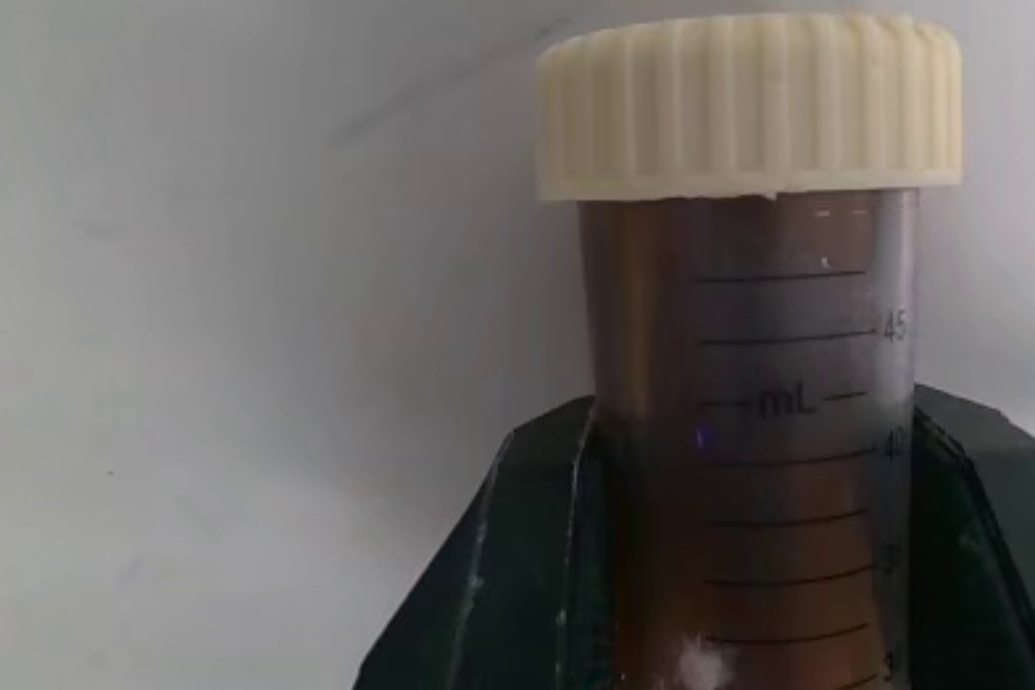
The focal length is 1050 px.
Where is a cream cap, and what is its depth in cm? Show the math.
Location: (751, 106)
Opposite edges: (542, 111), (963, 102)
Span in pixels = sqrt((963 - 542)^2 + (111 - 102)^2) = 421 px
Actual span: about 3.1 cm
Distance = focal length * actual span / span in pixels = 1050 * 3.1 / 421 = 7.7 cm
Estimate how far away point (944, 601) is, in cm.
7.8
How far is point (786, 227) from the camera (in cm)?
7.5
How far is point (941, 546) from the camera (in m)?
0.08
